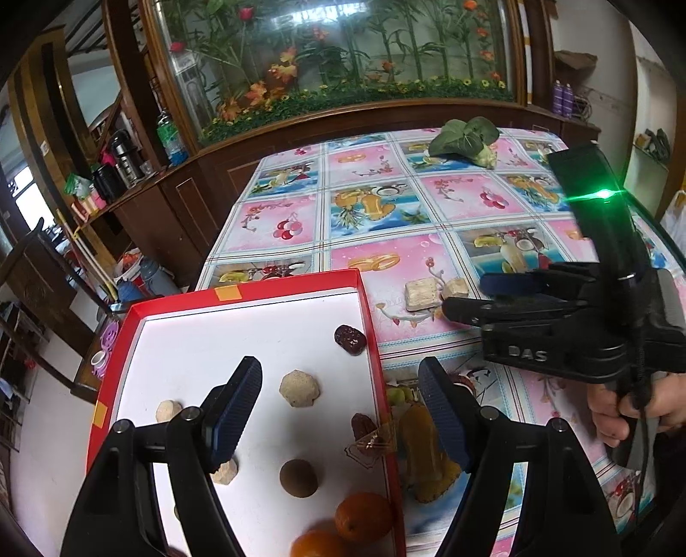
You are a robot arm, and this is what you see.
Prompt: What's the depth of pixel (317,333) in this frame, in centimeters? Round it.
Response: Close to 20 cm.

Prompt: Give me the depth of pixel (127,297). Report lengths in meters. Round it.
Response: Its depth is about 1.08 m.

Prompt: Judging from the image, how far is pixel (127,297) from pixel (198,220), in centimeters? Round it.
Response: roughly 58 cm

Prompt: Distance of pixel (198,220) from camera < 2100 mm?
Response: Yes

